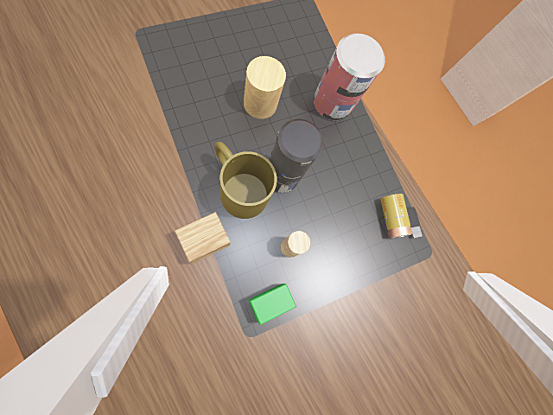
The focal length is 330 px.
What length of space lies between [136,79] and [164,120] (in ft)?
0.26

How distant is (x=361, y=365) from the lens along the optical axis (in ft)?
1.50

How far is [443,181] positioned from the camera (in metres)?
1.52

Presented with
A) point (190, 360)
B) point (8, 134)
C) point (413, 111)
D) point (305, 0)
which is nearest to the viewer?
point (190, 360)

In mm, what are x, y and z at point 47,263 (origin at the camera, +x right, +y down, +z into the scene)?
(-294, 71, 427)

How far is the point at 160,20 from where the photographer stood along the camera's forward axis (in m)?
0.53

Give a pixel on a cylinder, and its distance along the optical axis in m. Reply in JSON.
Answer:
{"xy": [295, 244], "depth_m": 0.423}

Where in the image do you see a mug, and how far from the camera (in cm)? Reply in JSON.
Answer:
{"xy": [244, 181], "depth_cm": 48.7}

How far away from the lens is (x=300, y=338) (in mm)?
454

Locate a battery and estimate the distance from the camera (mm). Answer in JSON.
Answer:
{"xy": [396, 216], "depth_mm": 483}

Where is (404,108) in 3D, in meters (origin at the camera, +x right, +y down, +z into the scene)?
(0.607, -0.468, 1.577)

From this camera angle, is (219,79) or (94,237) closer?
(94,237)

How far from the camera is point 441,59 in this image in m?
1.68

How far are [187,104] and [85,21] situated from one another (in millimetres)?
205

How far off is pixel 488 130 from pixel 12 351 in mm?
2158

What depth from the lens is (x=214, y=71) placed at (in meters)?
0.53

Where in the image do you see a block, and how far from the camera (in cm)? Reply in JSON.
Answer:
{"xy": [272, 303], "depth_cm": 42.2}

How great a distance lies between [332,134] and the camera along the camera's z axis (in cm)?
53.2

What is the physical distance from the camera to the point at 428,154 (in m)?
1.54

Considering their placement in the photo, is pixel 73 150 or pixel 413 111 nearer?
pixel 73 150

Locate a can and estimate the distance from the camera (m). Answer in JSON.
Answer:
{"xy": [295, 152], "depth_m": 0.368}

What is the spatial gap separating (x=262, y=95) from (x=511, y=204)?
156.6 centimetres
